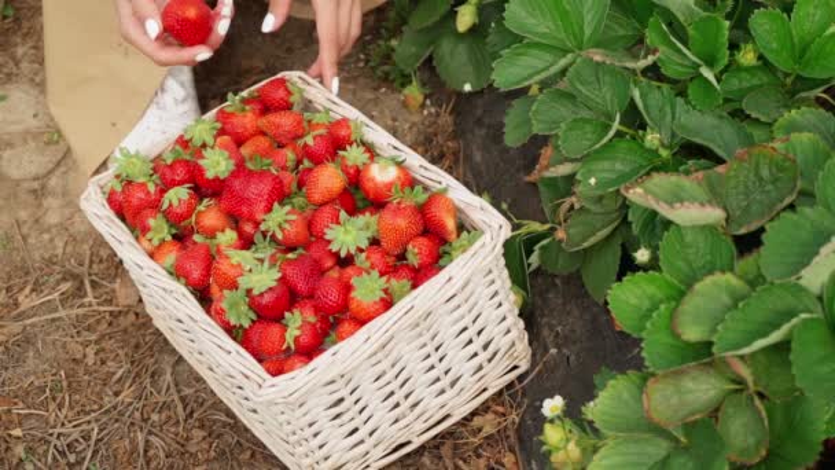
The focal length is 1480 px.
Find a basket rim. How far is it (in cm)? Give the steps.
Pixel: (374, 326)
Opposite edges: (168, 281), (510, 227)
Size in pixels = √((510 − 168)² + (281 − 227)²) = 346 px
Actual size ≈ 32.4 cm
Depth = focal length × actual size / size in pixels = 1480 × 32.4 / 346 = 138.6 cm
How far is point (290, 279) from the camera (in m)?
1.431
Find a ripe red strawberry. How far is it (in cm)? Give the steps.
Pixel: (252, 193)
Opposite edges: (220, 202), (283, 184)
Size in pixels = √((283 − 220)² + (202 − 184)²) = 66 px
Actual size ≈ 6.5 cm
Depth = focal length × actual size / size in pixels = 1480 × 6.5 / 66 = 145.8 cm
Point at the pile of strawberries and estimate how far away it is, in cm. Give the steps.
Pixel: (284, 224)
Opposite edges: (117, 175), (447, 263)
Size in pixels = √((447 − 117)² + (263 − 175)²) = 342 px
Actual size ≈ 34.0 cm
Depth = focal length × actual size / size in pixels = 1480 × 34.0 / 342 = 147.1 cm
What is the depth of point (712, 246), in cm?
107.5
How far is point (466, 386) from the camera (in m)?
1.508
